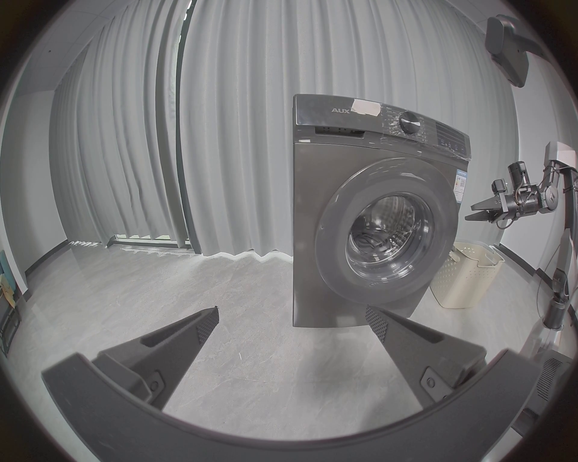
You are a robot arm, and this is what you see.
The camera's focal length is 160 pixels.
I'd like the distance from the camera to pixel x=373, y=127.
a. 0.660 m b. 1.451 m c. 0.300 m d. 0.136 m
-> c
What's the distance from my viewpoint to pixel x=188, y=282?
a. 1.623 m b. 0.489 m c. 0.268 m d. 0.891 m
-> d
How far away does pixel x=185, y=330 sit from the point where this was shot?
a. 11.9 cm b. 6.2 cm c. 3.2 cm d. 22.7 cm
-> b
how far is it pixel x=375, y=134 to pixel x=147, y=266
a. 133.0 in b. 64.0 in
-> b
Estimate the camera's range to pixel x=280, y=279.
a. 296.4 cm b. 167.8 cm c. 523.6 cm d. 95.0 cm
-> d
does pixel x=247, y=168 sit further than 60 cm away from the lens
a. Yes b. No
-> a
